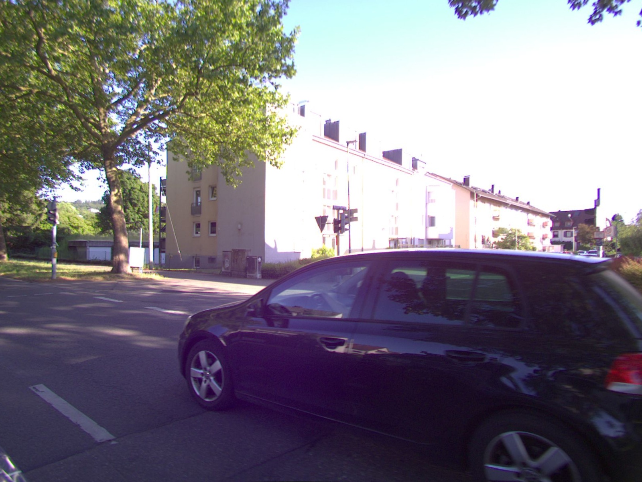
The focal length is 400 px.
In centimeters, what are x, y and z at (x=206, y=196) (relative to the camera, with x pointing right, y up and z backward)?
(-902, 339, -3093)

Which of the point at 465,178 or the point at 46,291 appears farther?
the point at 465,178

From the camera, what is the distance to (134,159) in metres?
23.2

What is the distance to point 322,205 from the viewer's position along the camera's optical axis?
3238 centimetres

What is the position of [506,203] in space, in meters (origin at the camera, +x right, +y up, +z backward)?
(34.75, 6.97, -77.23)

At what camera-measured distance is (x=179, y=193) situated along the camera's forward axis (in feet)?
109

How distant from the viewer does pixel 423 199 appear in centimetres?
4866

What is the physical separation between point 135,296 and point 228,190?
1740cm

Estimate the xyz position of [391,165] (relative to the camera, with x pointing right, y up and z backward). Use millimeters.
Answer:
(7255, 7649, -41991)

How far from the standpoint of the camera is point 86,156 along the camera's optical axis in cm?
2270

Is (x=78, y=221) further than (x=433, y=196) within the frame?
Yes

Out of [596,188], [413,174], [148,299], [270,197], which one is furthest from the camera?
[413,174]

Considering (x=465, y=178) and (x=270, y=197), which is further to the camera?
(x=465, y=178)

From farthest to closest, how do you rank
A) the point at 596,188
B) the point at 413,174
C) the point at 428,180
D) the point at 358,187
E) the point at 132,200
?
the point at 132,200 > the point at 428,180 > the point at 413,174 > the point at 358,187 > the point at 596,188

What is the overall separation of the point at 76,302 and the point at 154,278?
7.34m

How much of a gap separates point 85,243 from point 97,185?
26.0 meters

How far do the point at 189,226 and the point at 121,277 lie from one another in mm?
16515

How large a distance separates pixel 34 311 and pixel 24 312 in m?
0.20

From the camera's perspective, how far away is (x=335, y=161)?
112 ft

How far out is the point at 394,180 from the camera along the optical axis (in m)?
42.8

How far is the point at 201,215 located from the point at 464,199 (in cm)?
4589

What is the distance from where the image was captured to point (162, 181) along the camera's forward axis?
3531 cm

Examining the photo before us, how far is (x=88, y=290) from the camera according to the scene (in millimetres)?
12714
